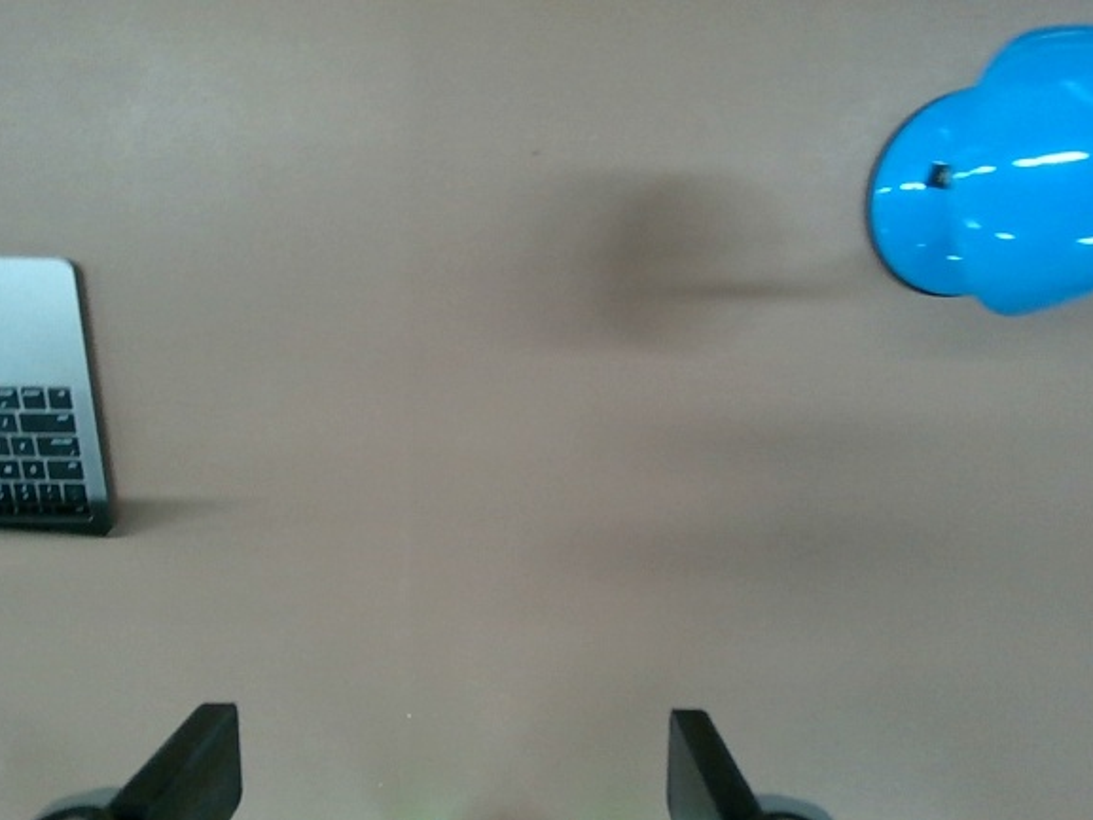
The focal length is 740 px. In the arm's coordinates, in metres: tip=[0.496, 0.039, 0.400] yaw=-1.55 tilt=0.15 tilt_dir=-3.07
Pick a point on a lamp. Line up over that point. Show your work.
Lamp: at (989, 188)
Spot straight below the gripper: (484, 396)
Gap right in the image ≈ 0.218 m
Gap up in the image ≈ 0.128 m
Image right, in the arm's axes = (cos(yaw), sin(yaw)) = (cos(-1.55), sin(-1.55)) = (0.021, -1.000)
Image up, in the arm's axes = (-sin(yaw), cos(yaw)) = (1.000, 0.021)
Move = gap right · image right + gap up · image up = 0.218 · (0.021, -1.000) + 0.128 · (1.000, 0.021) = (0.133, -0.215) m
Target = tip + move = (0.496, 0.039) + (0.133, -0.215) = (0.629, -0.176) m
Length of the move = √(0.133² + (-0.215)²) = 0.253 m
Already lined up (within 0.02 m)? 0.253 ≥ 0.02, so no
